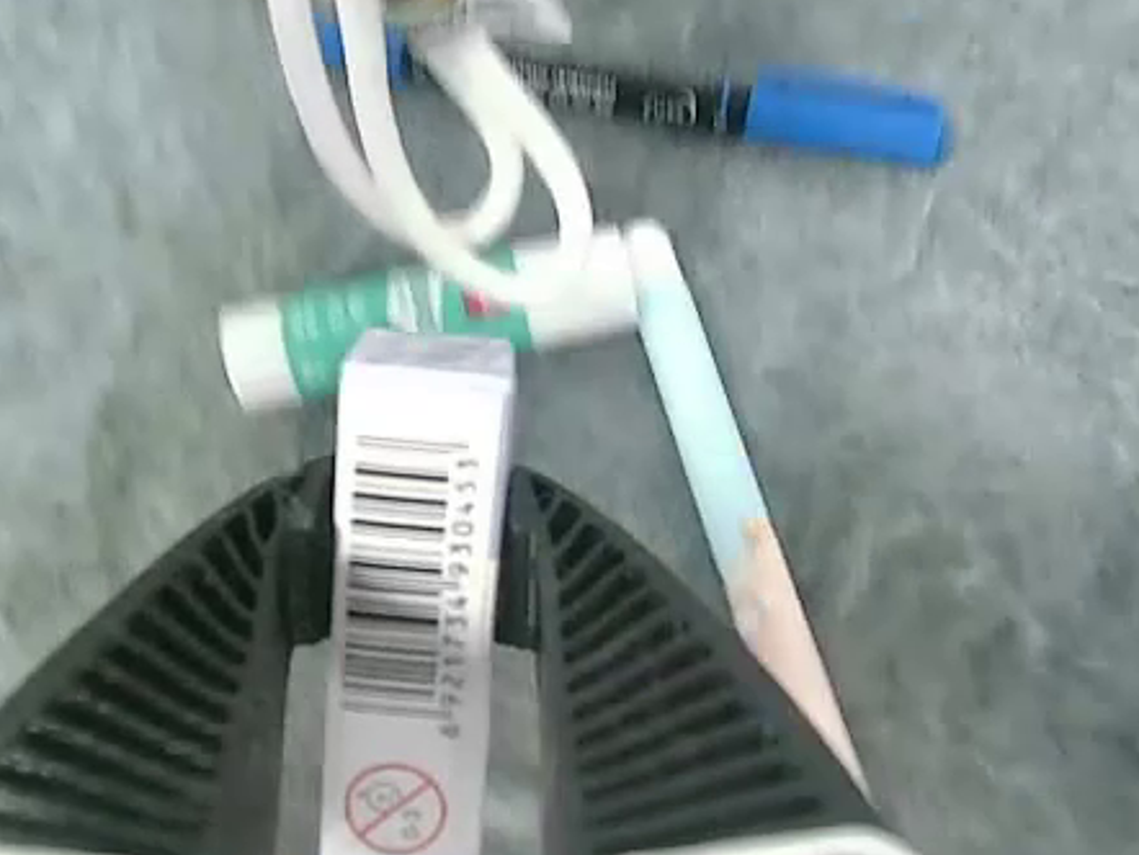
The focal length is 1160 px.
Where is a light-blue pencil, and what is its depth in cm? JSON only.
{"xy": [725, 506], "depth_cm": 21.7}
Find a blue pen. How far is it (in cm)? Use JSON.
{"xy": [676, 104], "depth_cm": 24.1}
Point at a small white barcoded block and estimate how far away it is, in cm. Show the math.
Location: (405, 583)
Edges: (333, 629), (493, 638)
Size in the image = √((493 − 333)² + (638 − 629)²) = 160 px
True size ≈ 1.7 cm
Depth = focal length × true size / size in the image = 1160 × 1.7 / 160 = 12.3 cm
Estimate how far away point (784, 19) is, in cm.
25.1
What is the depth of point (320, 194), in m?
0.253
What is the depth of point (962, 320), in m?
0.230
